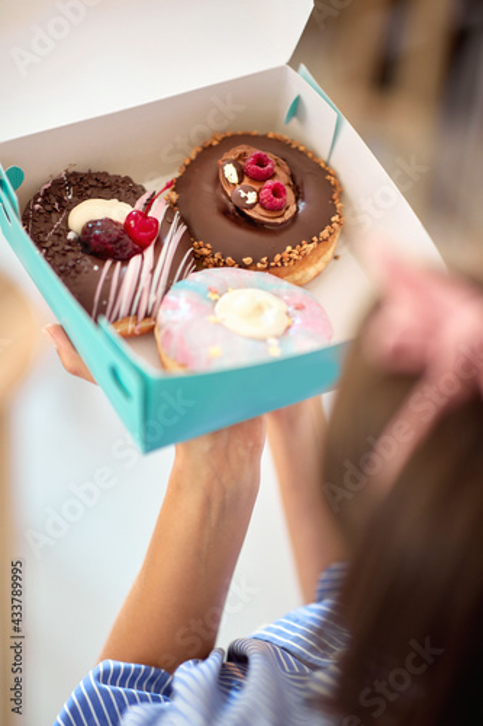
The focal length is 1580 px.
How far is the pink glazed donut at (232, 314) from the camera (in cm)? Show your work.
Edge pixels: (155, 338), (323, 308)
True size ≈ 8.1 cm
Size in the image = √((323 - 155)² + (338 - 308)²) = 171 px
Depth = focal length × true size / size in the image = 1580 × 8.1 / 171 = 74.8 cm
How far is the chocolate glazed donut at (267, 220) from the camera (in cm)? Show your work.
Edge pixels: (170, 206), (342, 206)
True size ≈ 8.8 cm
Size in the image = 342 - 170 = 172 px
Depth = focal length × true size / size in the image = 1580 × 8.8 / 172 = 80.8 cm
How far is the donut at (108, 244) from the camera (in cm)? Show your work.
Edge pixels: (22, 225), (185, 225)
True size ≈ 8.0 cm
Size in the image = 185 - 22 = 163 px
Depth = focal length × true size / size in the image = 1580 × 8.0 / 163 = 77.5 cm
